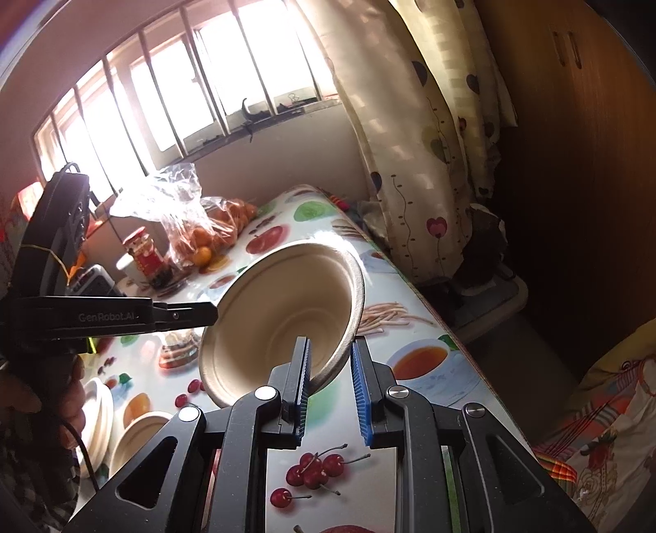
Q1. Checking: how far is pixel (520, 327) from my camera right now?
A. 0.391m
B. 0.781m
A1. B

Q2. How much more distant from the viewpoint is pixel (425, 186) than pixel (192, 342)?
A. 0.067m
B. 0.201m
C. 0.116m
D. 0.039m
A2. C

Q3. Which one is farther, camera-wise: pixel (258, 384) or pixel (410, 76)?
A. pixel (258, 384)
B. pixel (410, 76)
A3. B

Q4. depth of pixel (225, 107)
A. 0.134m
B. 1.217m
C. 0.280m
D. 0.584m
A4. D

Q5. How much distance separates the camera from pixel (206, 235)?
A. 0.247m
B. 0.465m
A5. B

